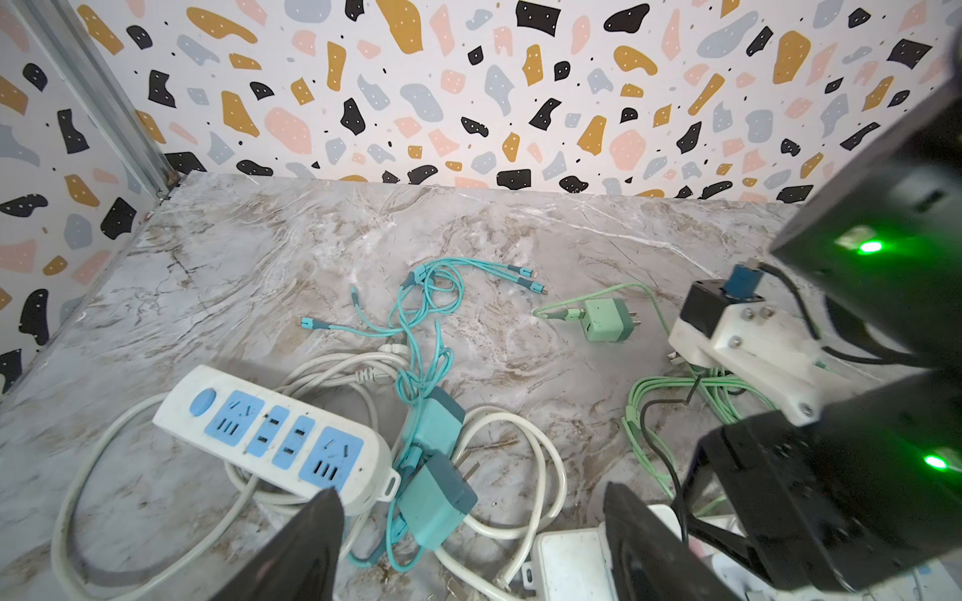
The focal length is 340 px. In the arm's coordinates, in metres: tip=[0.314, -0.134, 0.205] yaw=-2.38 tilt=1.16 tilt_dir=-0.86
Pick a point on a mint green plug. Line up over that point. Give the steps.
Mint green plug: at (607, 321)
Going straight down, the gripper lands at: (448, 565)
Gap right in the image ≈ 0.159 m
Gap up in the image ≈ 0.199 m
Image right, in the arm's axes = (cos(yaw), sin(yaw)) = (cos(-2.38), sin(-2.38)) = (-0.724, -0.690)
Image up, in the arm's axes = (-sin(yaw), cos(yaw)) = (0.690, -0.724)
Move = gap right × image right + gap up × image up = 0.159 × (-0.724, -0.690) + 0.199 × (0.690, -0.724) = (0.022, -0.254) m
New position = tip + move = (0.314, -0.134) + (0.022, -0.254) = (0.336, -0.388) m
Distance to move = √(0.022² + (-0.254)²) = 0.255 m
Lined up before the move (within 0.02 m)? 0.255 ≥ 0.02, so no
